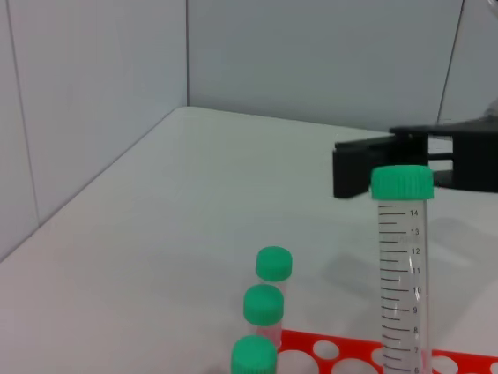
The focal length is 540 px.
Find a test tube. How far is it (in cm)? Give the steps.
Location: (263, 302)
Endpoints: (244, 316), (282, 316)
Apparent span = 282 − 244 = 38 px
Physical span ≈ 2.0 cm
Distance from the camera = focal length × physical span / apparent span = 540 × 2.0 / 38 = 28.4 cm
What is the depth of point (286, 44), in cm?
79.1
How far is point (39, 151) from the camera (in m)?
0.50
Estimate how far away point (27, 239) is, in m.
0.50
